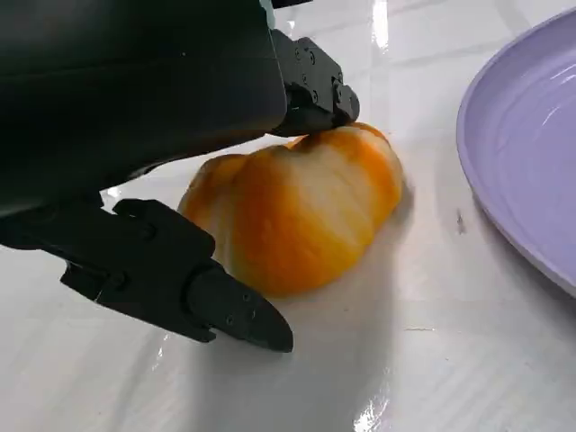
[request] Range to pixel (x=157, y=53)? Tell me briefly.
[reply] About 6.4cm from the camera.
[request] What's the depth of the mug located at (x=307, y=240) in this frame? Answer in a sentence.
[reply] I'd need a view that shows the mug, and this one doesn't.
